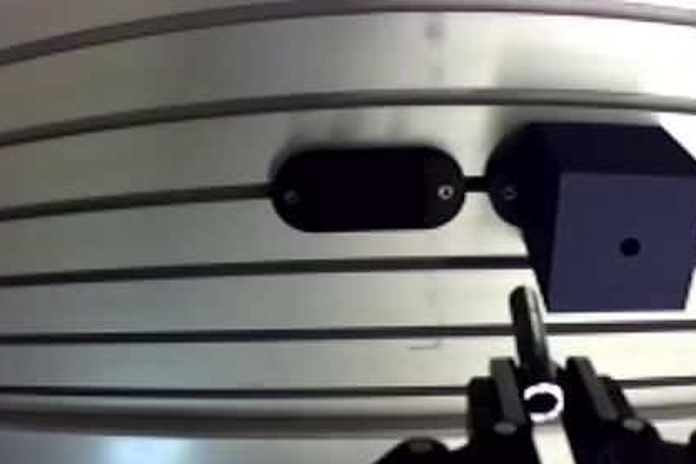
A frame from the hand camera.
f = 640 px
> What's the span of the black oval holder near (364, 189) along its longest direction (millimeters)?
106 mm.
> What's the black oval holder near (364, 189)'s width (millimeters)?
44 mm.
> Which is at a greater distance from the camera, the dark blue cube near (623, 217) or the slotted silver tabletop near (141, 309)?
The slotted silver tabletop.
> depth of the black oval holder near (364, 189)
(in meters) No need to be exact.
0.33 m.
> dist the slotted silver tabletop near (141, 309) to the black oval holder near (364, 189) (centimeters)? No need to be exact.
17 cm.
